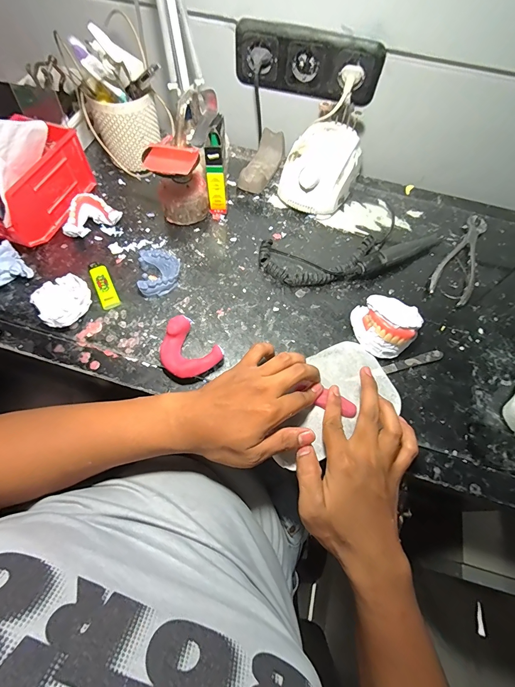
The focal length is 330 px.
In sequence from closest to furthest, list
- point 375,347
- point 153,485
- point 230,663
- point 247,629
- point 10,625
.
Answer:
point 10,625
point 230,663
point 247,629
point 153,485
point 375,347

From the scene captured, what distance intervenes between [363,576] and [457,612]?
35.00 inches

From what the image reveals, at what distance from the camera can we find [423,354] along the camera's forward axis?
0.43m

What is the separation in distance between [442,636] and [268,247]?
3.692 feet

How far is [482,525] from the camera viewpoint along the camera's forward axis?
48.6cm

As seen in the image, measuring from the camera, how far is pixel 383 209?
549mm

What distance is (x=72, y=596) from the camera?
0.669 ft

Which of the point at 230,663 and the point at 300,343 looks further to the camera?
the point at 300,343

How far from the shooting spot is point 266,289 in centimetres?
46.5

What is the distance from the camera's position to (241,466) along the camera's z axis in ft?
1.08

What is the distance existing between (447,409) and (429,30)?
0.55m

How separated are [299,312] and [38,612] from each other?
0.38 meters

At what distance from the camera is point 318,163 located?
49.2 centimetres

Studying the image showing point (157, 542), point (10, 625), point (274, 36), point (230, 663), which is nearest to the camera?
point (10, 625)

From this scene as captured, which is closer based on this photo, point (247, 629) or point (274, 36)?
point (247, 629)

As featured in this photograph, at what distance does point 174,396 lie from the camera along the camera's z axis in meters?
0.34

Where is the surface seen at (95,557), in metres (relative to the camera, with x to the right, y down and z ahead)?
(-0.118, 0.156, 0.240)

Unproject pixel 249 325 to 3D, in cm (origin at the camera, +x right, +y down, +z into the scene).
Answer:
(-1.1, -2.5, 43.6)

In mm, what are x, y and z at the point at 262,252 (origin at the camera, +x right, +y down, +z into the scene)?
(7, -131, 474)

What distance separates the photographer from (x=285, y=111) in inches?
21.47

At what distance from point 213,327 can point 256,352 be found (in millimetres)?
91

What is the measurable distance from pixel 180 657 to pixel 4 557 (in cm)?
12.8
